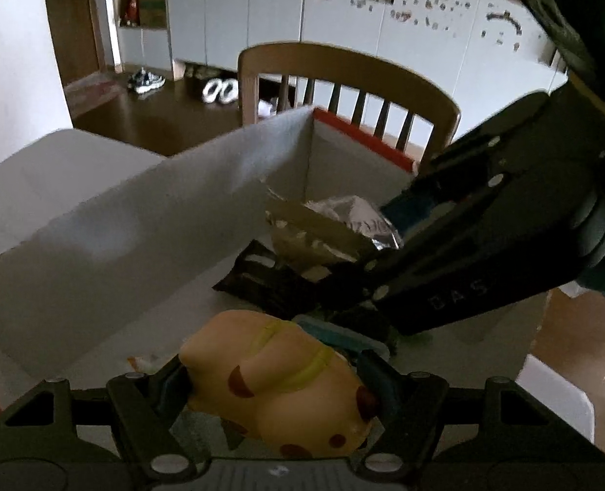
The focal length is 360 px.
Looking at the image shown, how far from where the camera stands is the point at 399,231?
19.5 cm

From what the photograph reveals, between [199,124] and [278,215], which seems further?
[199,124]

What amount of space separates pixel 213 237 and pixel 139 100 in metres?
2.40

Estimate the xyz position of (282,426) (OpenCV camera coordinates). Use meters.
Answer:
(-0.006, 0.059, 0.110)

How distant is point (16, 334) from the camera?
16.5 cm

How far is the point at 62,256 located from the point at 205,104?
222.8cm

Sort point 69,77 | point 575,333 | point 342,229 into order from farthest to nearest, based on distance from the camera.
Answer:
point 69,77
point 575,333
point 342,229

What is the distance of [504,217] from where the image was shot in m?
0.10

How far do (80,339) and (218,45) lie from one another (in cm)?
224.8

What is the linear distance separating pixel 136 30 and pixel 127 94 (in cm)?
54.7

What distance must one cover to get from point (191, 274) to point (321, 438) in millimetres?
195

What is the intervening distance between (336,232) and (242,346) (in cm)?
7.2

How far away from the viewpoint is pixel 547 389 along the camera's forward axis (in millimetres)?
247

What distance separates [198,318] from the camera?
25.8 cm

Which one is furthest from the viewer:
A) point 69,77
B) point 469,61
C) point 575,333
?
point 69,77

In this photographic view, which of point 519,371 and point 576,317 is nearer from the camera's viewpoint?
point 519,371

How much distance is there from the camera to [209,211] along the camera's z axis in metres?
0.25

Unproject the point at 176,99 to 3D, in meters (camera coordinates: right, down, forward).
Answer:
(-0.824, -0.994, 2.206)

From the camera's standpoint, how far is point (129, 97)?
221.3 cm

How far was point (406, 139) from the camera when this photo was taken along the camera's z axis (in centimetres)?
68.6

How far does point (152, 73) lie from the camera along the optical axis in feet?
7.52

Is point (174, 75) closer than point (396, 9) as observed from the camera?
No

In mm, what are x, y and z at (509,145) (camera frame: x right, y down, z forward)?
(90, -44, 136)
